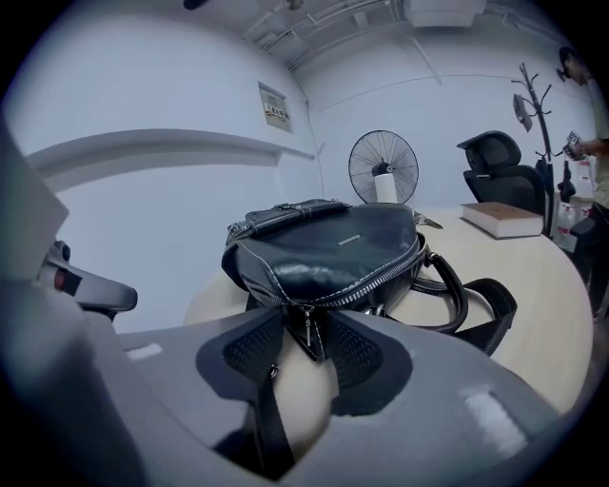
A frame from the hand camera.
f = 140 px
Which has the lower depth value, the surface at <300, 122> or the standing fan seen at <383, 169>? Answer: The standing fan seen at <383, 169>.
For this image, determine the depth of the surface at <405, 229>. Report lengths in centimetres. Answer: ~15.6 cm.
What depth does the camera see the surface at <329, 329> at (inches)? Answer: ~3.8 in.
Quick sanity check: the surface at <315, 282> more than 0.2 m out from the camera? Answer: No.
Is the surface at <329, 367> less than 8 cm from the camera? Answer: No.
